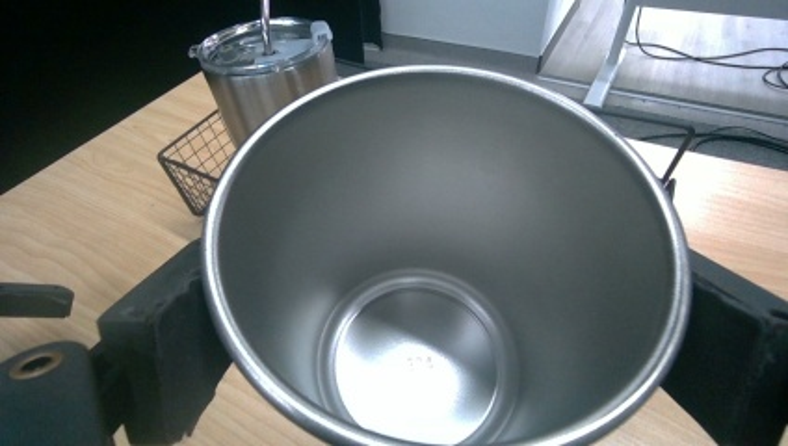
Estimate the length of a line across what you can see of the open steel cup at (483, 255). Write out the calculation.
True size ≈ 7.9 cm
Opposite edges: (203, 255), (686, 255)
Size in the image = 686 - 203 = 483 px
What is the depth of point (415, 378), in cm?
10.2
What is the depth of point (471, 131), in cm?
9.6
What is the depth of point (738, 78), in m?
1.605
